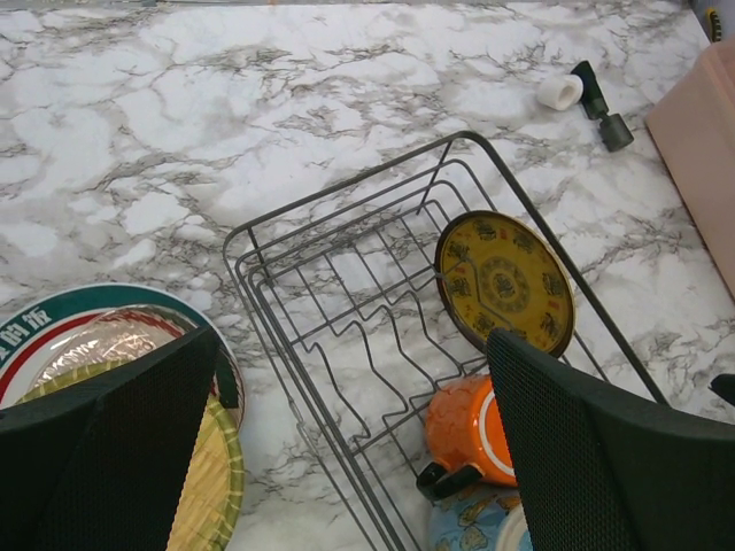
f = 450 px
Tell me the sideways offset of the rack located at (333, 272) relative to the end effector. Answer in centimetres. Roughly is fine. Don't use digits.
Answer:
Three centimetres to the left
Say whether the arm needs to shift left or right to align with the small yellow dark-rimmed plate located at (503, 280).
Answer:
Right
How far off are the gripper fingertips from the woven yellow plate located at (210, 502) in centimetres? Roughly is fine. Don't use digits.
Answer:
Twenty-five centimetres
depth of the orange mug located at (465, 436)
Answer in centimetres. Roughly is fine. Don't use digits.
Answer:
Thirty-three centimetres
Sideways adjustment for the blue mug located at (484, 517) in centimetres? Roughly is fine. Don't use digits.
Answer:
Eight centimetres to the right
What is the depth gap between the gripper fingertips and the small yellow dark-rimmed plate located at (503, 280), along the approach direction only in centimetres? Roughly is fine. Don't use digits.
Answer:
Eighteen centimetres
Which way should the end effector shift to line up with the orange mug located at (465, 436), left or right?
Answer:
Right
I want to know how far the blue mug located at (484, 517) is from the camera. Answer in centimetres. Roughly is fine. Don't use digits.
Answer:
Thirty-one centimetres
